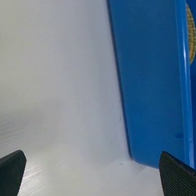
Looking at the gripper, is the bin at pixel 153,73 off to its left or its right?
right
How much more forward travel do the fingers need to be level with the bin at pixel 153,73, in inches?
9.8 inches
